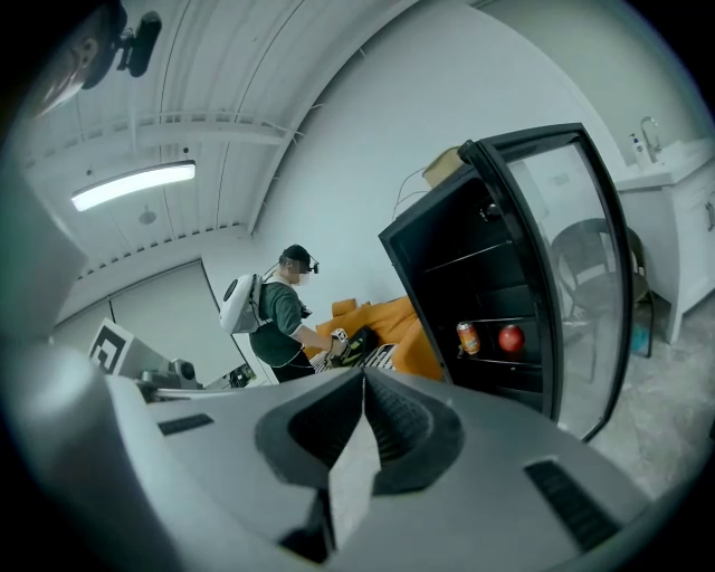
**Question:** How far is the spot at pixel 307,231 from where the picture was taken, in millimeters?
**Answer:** Roughly 1827 mm from the viewpoint.

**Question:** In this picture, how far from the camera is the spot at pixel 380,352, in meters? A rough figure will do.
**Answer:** I'd estimate 1.19 m.

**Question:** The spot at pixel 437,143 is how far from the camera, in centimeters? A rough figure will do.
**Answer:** Depth: 82 cm.

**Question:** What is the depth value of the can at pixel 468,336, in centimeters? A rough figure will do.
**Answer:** Around 50 cm.

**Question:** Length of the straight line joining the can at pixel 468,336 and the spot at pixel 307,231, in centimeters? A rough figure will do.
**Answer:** 183 cm

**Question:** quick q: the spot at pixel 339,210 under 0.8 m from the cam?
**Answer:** no

